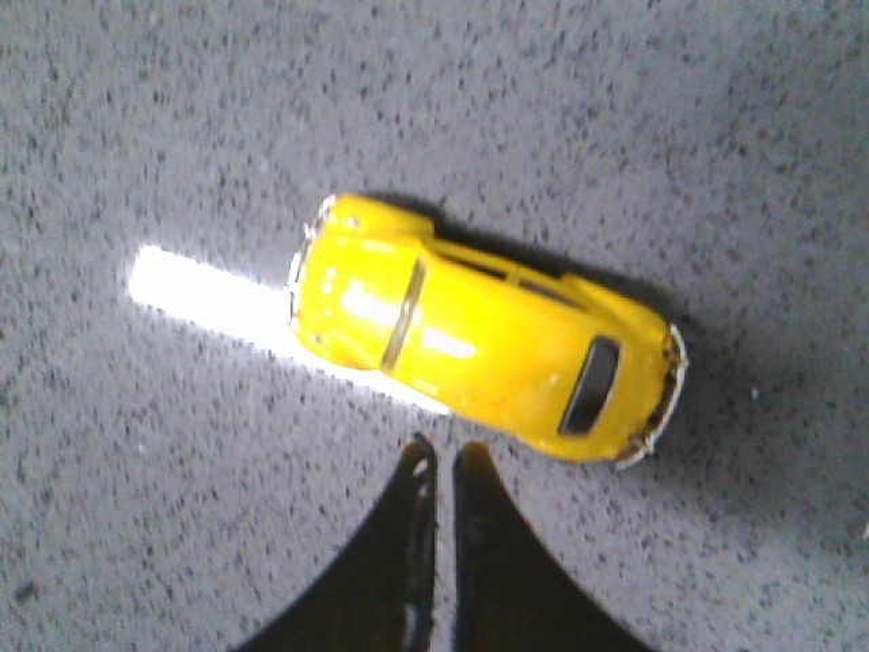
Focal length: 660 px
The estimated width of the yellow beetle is 40 mm.
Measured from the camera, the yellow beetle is 159 mm away.
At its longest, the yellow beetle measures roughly 107 mm.
